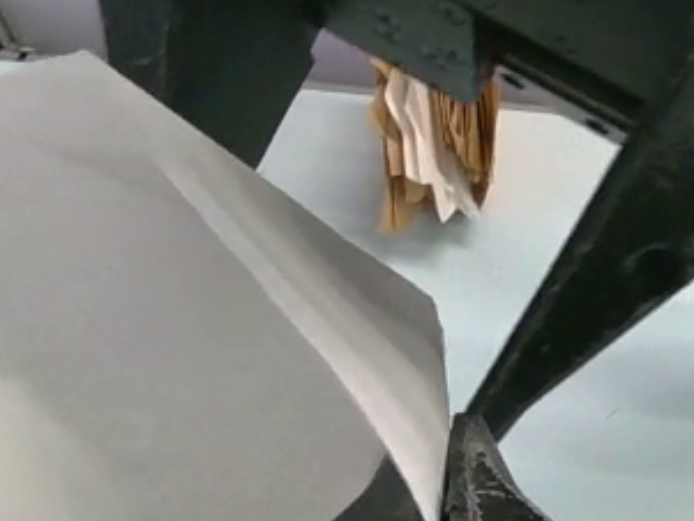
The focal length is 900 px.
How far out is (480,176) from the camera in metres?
0.65

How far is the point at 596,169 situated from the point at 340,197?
0.21 meters

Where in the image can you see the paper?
(127, 393)

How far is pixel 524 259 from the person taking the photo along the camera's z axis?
0.67m

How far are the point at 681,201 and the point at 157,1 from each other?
0.297ft

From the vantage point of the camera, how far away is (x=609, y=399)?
57.9cm

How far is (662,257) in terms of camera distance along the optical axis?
12.4cm

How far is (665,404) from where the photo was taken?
0.57 m

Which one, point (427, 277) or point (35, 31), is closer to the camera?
point (427, 277)

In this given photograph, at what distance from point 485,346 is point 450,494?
0.52 metres

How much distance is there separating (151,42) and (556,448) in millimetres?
462

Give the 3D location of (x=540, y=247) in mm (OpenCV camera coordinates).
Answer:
(146, -9, 670)

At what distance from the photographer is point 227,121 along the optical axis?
18.8cm

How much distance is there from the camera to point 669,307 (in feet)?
2.04

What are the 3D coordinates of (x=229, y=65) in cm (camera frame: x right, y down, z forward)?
(-2.2, -3.7, 18.0)

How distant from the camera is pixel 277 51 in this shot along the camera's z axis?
0.639 ft
